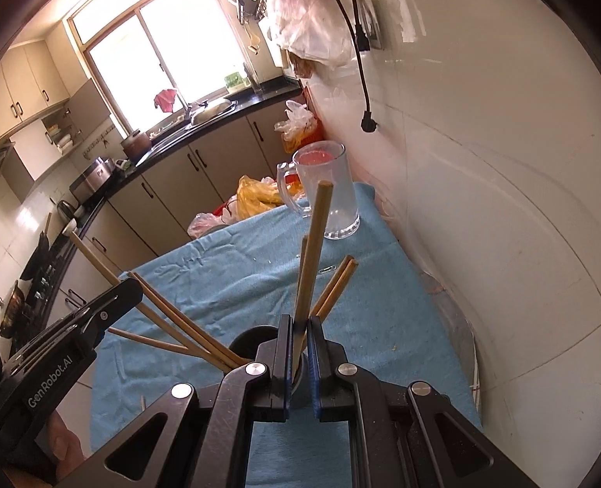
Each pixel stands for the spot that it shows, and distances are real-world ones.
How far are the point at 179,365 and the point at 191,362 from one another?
0.090 feet

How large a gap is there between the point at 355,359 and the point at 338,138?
86.7cm

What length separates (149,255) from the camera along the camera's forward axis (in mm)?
1570

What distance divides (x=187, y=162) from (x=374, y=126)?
1.149 meters

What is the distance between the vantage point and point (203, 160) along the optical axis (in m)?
1.269

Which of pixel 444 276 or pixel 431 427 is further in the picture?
pixel 444 276

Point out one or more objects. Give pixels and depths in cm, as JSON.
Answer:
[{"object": "dark round holder", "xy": [246, 341], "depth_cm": 22.6}]

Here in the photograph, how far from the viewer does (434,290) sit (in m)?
0.459

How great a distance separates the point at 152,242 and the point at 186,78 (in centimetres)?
129.1

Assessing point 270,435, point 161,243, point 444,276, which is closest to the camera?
point 270,435

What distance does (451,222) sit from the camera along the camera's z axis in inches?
14.25

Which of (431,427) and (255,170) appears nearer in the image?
(431,427)

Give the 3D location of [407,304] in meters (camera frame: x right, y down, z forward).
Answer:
(0.147, 0.081, 0.296)

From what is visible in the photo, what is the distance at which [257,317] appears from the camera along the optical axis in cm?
35.0

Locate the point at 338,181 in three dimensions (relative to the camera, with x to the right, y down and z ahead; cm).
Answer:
(5.5, -9.1, 33.5)

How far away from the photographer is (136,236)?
58.18 inches

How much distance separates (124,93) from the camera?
1237 mm

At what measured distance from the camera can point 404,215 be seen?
1.879 ft
